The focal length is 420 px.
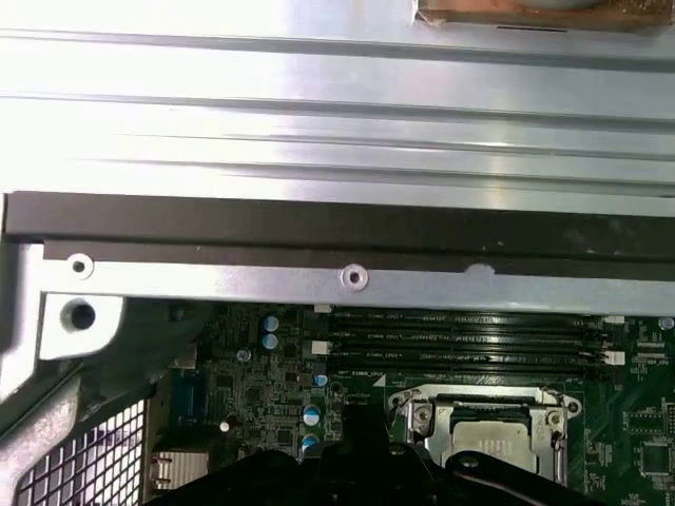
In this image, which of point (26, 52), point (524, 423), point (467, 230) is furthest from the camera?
point (26, 52)

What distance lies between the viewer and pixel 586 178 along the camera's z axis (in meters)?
0.257

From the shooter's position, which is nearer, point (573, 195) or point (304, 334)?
point (304, 334)

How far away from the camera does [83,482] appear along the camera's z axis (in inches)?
5.39

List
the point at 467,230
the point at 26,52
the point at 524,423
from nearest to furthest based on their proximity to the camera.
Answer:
the point at 467,230 → the point at 524,423 → the point at 26,52

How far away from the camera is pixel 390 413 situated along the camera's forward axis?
0.218 m

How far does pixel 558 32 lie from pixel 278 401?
0.914ft

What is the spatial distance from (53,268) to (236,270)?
3.4 cm

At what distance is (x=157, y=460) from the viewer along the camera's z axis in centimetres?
18.6

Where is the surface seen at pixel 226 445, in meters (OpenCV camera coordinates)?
(-0.057, 0.098, 0.216)

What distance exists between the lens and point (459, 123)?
257 mm

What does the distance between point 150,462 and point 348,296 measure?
0.162 meters

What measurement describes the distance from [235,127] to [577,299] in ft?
0.735

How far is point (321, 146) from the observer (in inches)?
10.02

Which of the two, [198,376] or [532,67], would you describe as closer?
[198,376]

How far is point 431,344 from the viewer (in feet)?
0.719

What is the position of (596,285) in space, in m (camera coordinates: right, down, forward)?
(0.048, 0.005, 0.076)

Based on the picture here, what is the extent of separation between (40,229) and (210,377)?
16.0 cm

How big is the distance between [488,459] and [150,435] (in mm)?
147

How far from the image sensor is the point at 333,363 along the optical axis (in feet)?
0.712

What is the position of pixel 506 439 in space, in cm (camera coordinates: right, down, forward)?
(8.7, 9.2, 21.1)

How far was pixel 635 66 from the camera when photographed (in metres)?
0.261

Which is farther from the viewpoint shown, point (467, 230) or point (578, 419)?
point (578, 419)
